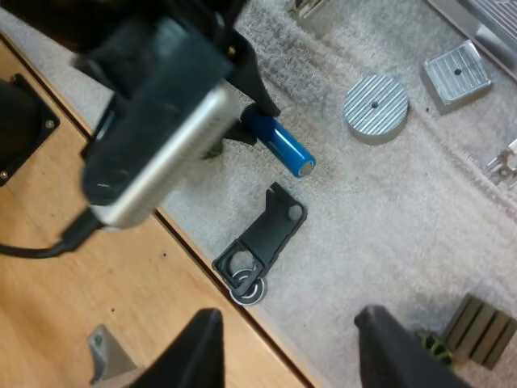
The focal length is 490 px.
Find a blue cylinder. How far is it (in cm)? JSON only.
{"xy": [293, 155], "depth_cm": 31.2}
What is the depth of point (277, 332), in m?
0.41
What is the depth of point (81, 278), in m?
0.47
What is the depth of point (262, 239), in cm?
41.2
